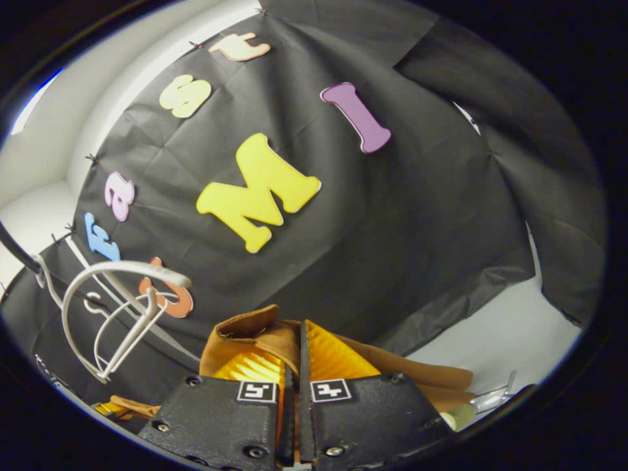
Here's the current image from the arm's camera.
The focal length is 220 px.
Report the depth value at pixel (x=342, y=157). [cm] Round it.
61 cm.

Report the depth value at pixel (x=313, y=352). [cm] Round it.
9 cm.

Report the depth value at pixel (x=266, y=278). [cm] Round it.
72 cm.

